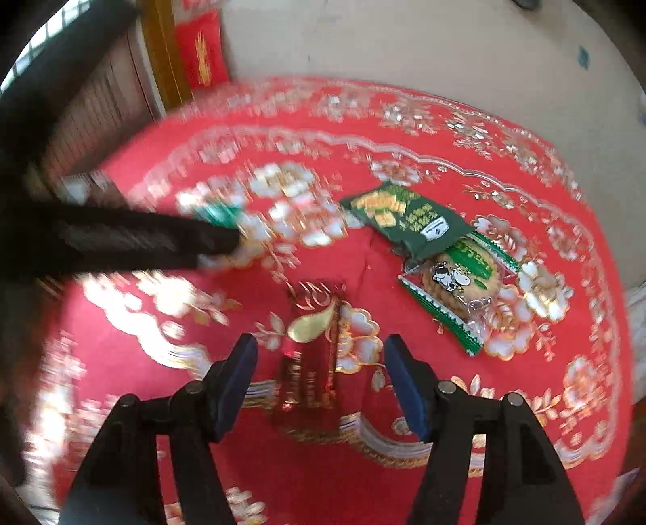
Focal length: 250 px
To touch the red wrapper located at 308,403 and then the dark green cracker packet located at 416,223, should the gripper travel to the left or right?
right
Which one, the red wrapper located at 308,403 or the dark green cracker packet located at 416,223, is not the rightmost of the two?
the red wrapper
If the camera panned right, would the red cloth located at 463,157's distance from the centre of the view grow?
no
